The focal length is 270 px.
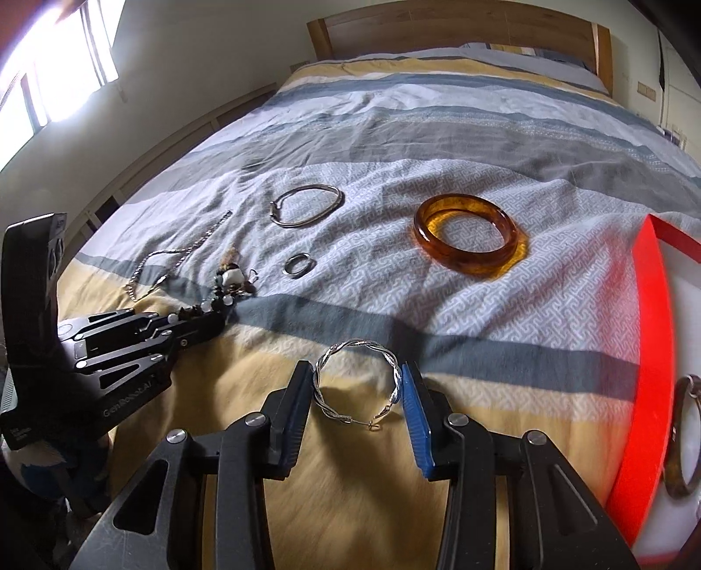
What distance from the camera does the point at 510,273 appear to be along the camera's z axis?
0.465 ft

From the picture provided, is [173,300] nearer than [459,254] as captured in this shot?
No

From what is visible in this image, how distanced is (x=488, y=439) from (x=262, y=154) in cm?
45.2

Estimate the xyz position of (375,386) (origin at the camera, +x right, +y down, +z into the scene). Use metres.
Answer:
(0.008, 0.039, 0.117)

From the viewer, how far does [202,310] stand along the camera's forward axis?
162 millimetres

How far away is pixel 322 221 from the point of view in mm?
208

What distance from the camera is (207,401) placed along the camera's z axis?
0.426 ft

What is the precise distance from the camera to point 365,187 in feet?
0.743

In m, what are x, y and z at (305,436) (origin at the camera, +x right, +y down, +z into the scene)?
(-0.023, 0.061, 0.108)

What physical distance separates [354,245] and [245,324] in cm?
8.7

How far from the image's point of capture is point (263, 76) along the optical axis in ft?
4.538

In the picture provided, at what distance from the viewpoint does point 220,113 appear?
123.5 cm

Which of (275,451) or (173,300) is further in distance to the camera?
(173,300)

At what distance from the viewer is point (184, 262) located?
8.80 inches

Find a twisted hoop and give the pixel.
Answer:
(355, 382)

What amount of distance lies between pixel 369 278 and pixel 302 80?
4.391 ft

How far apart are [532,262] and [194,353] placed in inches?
8.94

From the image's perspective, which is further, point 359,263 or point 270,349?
point 359,263
